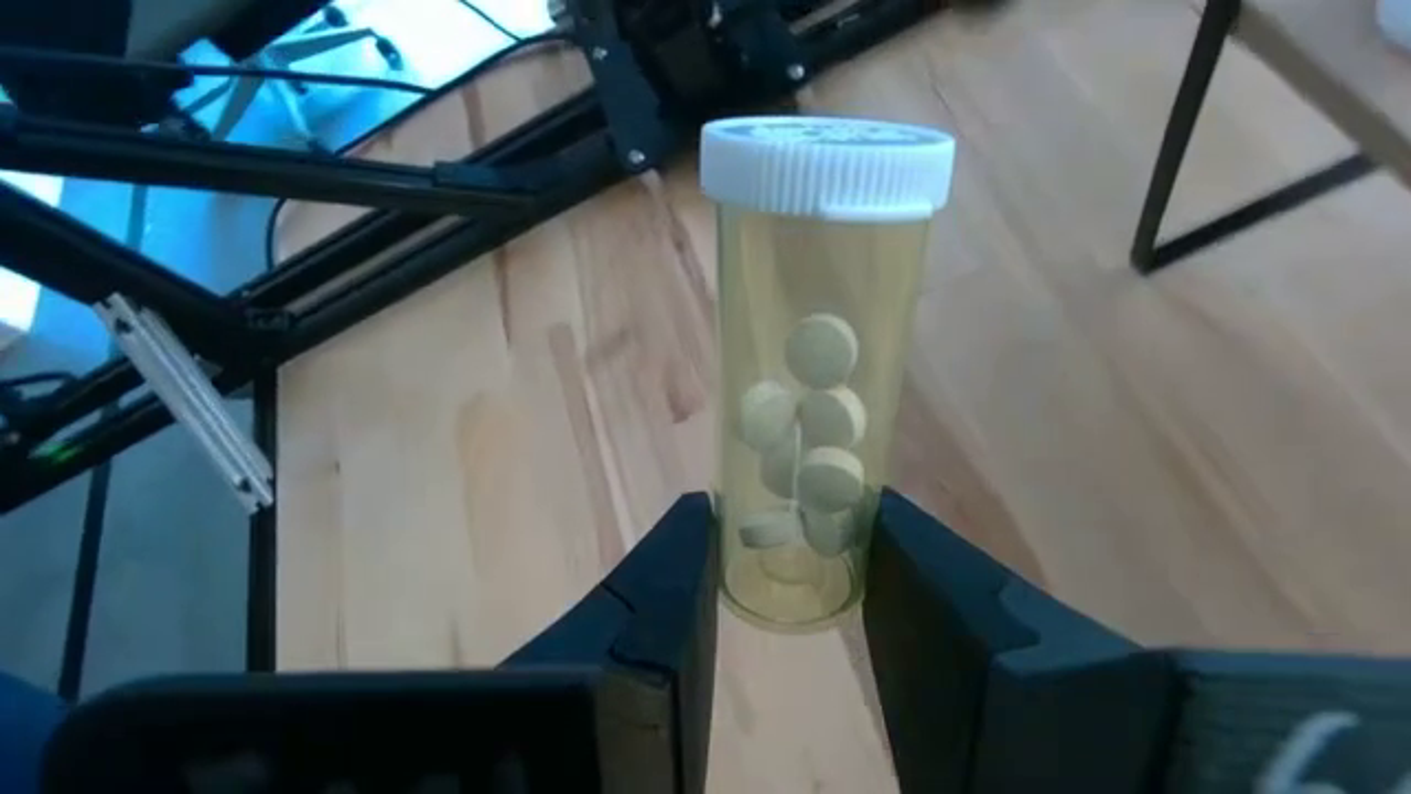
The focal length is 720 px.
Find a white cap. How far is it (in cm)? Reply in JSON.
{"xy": [834, 168], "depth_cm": 7.2}
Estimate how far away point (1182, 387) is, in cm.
30.2
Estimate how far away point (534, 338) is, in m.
0.437
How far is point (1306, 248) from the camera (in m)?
0.307
